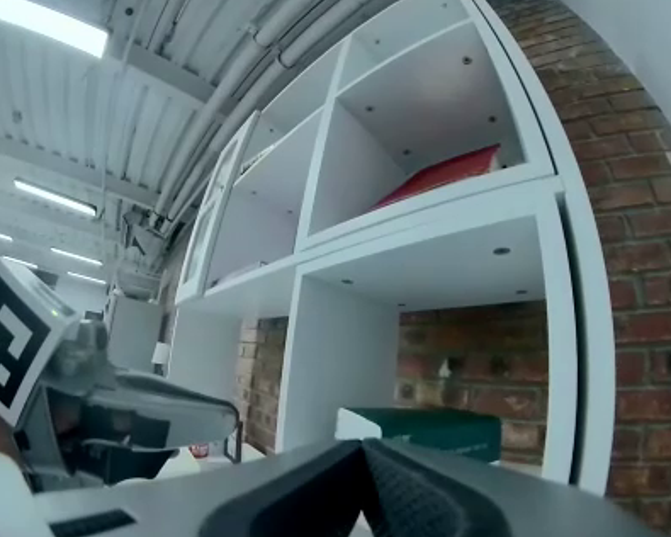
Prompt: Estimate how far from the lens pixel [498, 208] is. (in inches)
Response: 6.6 in

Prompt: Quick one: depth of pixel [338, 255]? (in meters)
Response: 0.279 m

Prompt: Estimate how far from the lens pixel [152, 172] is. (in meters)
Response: 2.649 m

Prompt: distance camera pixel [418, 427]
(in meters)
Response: 0.184 m

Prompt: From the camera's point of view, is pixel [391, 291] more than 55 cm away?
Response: nope

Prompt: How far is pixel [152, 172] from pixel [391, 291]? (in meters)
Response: 3.397 m

